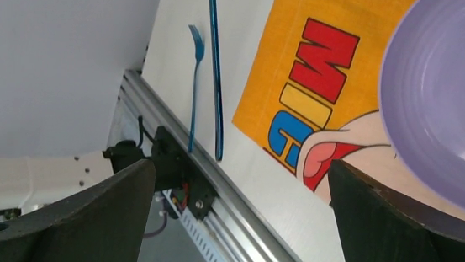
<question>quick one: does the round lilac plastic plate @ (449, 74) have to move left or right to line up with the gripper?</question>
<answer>left</answer>
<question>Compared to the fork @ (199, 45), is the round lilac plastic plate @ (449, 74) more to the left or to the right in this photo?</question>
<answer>right</answer>
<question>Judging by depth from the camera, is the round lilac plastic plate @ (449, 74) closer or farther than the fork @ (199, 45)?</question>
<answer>closer</answer>
